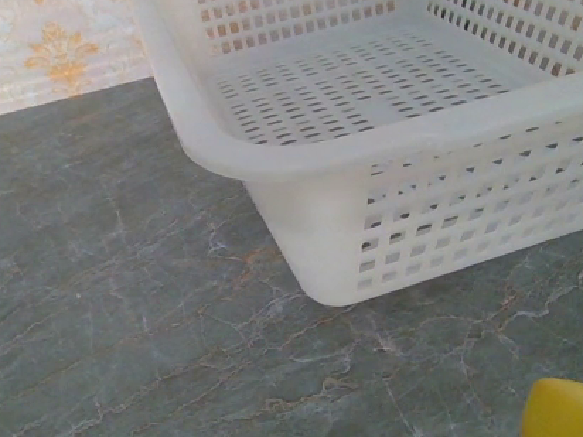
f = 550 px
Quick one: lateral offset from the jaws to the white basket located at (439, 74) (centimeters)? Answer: right: 13.5
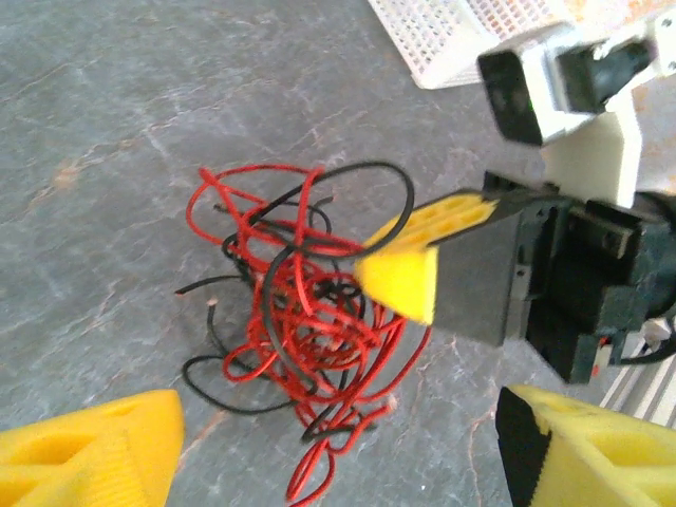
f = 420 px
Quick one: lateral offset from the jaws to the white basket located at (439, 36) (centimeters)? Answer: right: 10.0
